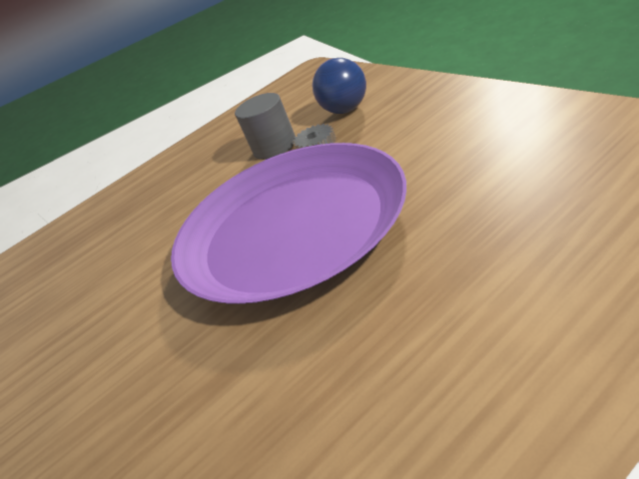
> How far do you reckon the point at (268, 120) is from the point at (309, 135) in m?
0.033 m
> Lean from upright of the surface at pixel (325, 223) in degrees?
90°
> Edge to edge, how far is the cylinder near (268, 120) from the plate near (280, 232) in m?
0.029 m
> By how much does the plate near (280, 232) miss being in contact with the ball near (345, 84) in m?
0.056 m
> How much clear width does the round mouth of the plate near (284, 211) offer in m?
0.145 m
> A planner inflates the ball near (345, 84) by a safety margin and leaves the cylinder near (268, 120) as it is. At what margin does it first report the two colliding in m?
0.026 m
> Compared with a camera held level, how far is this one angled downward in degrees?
36°
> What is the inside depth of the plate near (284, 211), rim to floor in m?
0.012 m
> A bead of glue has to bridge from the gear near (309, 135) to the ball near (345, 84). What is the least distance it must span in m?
0.015 m
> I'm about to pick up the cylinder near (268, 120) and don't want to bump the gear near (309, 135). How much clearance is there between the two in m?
0.005 m
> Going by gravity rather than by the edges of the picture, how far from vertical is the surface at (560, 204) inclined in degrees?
90°
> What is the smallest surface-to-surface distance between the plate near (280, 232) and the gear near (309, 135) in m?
0.015 m
